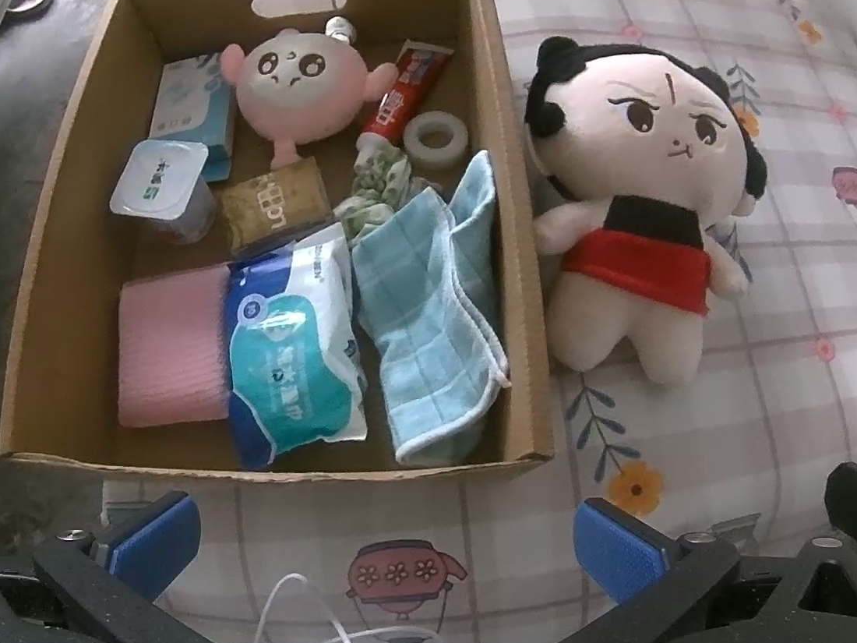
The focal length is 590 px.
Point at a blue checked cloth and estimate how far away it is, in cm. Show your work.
Location: (425, 266)
Edges: (421, 193), (440, 464)
Apparent size = √((440 − 421)² + (464 − 193)²) = 272 px
Actual size ≈ 16.1 cm
Depth = focal length × actual size ÷ apparent size = 590 × 16.1 ÷ 272 = 34.9 cm
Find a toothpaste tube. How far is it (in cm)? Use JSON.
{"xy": [421, 63], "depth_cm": 41.7}
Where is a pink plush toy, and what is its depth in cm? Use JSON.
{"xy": [300, 87], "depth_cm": 35.7}
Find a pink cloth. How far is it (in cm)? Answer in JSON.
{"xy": [171, 369], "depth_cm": 34.5}
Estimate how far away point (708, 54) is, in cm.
41.8
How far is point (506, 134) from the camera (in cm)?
28.3
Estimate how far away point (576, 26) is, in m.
0.427
